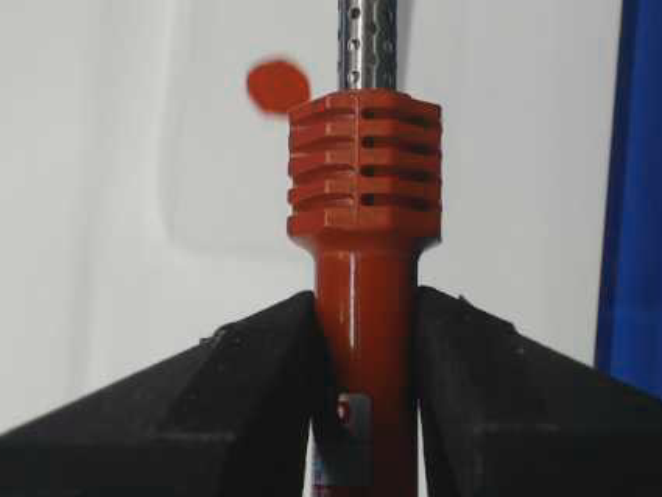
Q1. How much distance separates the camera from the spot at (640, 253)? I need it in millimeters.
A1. 329

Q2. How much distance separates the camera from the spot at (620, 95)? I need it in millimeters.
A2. 330

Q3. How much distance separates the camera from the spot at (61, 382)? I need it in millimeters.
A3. 307

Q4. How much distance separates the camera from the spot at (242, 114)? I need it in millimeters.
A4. 311

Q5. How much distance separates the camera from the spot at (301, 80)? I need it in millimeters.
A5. 313

